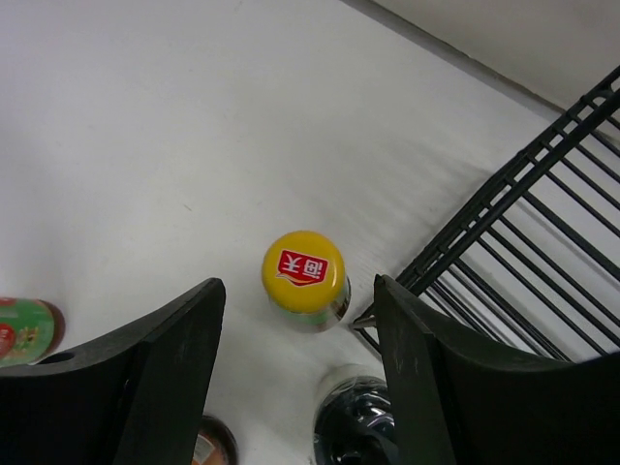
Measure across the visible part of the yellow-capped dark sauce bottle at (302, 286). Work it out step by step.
Physical span ~ 3.2 cm
Edges: (284, 309), (335, 246)
Span in pixels = sqrt((335 - 284)**2 + (309 - 246)**2) = 81 px
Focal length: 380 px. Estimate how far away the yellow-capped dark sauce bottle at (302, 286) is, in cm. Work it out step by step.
Distance from the camera = focal length * physical span / span in pixels = 380 * 3.2 / 81 = 15.0 cm
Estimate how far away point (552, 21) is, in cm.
32.0
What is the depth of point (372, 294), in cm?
33.1
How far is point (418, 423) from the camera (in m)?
0.09
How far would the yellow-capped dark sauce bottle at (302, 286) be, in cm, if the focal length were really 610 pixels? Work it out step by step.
Distance from the camera = focal length * physical span / span in pixels = 610 * 3.2 / 81 = 24.1 cm
